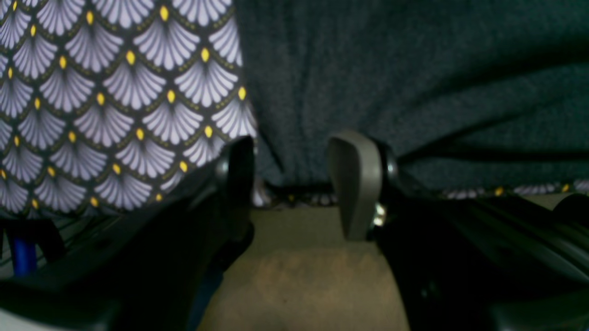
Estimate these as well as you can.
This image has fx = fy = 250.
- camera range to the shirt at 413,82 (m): 0.130
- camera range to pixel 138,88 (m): 0.136
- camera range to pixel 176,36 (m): 0.130
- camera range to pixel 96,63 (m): 0.132
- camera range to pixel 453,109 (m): 0.131
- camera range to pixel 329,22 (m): 0.125
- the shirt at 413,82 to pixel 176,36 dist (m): 0.126
